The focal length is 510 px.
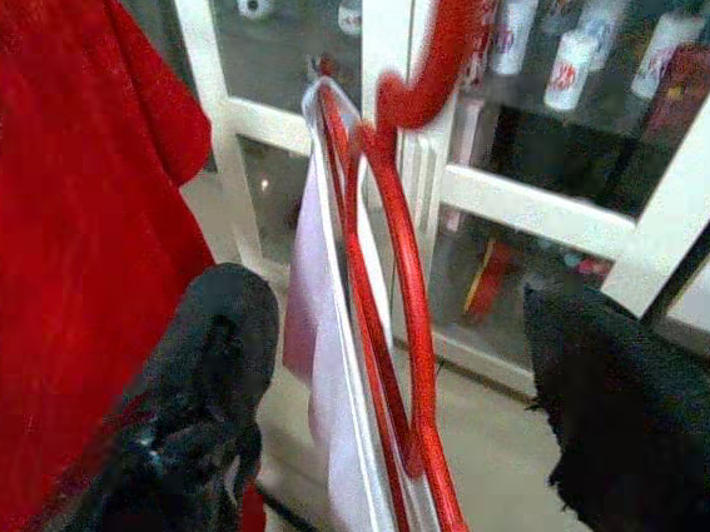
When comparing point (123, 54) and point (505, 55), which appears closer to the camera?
point (123, 54)

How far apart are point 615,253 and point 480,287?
0.274 meters

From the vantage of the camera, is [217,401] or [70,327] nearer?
[217,401]

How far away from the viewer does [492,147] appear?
0.665 meters

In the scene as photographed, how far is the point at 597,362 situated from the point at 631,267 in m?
0.633

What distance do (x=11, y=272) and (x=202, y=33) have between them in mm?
620

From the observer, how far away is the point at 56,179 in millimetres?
257

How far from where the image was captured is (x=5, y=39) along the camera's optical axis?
22.6 cm

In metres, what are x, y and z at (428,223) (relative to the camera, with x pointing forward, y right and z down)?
(0.743, 0.109, -0.063)

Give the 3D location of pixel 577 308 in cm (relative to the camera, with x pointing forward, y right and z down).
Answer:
(8.3, 3.7, 0.7)

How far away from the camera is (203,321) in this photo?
0.253ft

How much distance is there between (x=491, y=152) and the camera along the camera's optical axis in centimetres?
67.0

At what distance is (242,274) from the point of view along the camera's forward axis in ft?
0.303

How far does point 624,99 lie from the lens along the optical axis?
55.9 centimetres

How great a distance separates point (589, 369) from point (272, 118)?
2.543 feet

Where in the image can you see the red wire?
(396, 279)

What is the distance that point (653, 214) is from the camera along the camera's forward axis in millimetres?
566

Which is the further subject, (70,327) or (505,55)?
(505,55)
